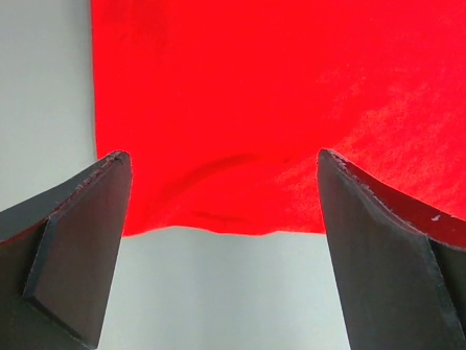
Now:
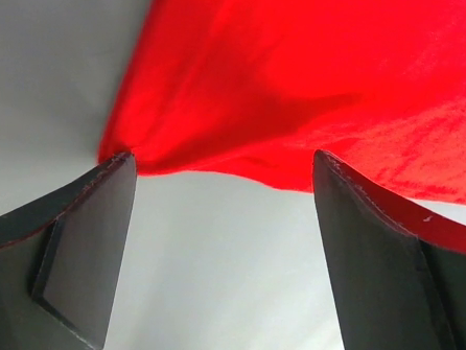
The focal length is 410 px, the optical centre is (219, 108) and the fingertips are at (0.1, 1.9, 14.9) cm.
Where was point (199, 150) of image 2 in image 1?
[148, 205]
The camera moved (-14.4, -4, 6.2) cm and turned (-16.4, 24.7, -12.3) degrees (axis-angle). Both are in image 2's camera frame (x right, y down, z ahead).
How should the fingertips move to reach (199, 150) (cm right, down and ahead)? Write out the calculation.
In image 1: (148, 205)
Lens distortion: small
With the camera's turn undone = (148, 205) rotated by (16.4, -24.7, 12.3) degrees = (-69, 50)
Shift in x = -69 - 199 = -268 px
Pixels from centre = -69 - 219 = -288 px
Depth = (focal length × move right - pixels from centre × move ahead) / shift = (410 × (-14.4) - (-288) × 6.2) / (-268) = (-5904 - (-1785.6)) / (-268) = -4118.4 / (-268) = 15.4 cm
Right of the camera = (x - centre x) × depth / focal length = (199 - 219) × 15.4 / 410 = -0.8 cm
Down from the camera = (y - centre y) × depth / focal length = (150 - 108) × 15.4 / 410 = 1.6 cm
Offset = (right, down, depth) - fingertips = (-0.8, 1.6, 15.4) - (0.1, 1.9, 14.9) = (-0.9, -0.3, 0.5) cm
Between the fingers? maybe
